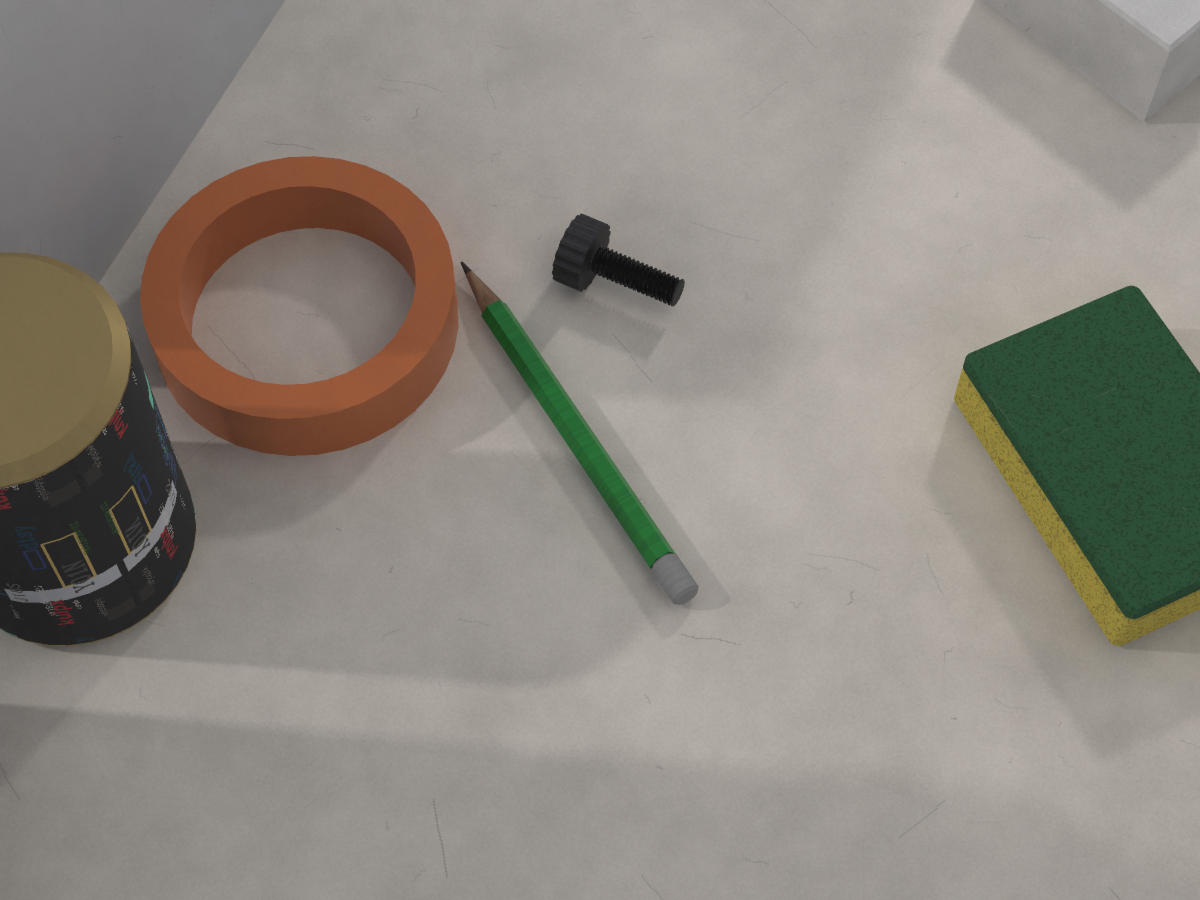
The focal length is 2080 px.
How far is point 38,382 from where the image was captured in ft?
1.81

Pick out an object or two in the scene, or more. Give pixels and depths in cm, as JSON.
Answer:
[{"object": "sponge", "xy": [1100, 453], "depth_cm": 63.5}]

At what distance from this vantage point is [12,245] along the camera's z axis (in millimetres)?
634

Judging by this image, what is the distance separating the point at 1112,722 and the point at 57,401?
1.045 ft

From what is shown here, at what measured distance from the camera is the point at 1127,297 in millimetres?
662

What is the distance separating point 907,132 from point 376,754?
287mm

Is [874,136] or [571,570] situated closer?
[571,570]

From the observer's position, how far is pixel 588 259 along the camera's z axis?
2.234 ft

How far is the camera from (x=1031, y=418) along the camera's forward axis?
0.64 metres

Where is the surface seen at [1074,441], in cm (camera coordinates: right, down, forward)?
(14.5, -0.3, 63.7)

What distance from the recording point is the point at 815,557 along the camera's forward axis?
0.65m

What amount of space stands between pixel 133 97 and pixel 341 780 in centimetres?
23.2

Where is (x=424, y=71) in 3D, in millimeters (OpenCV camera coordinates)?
(-62, -134, 740)

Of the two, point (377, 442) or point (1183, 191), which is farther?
point (1183, 191)

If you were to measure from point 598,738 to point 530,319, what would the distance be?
149 millimetres

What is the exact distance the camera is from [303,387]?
0.65 m

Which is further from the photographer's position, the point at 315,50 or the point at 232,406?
the point at 315,50

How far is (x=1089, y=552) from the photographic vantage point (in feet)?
2.03
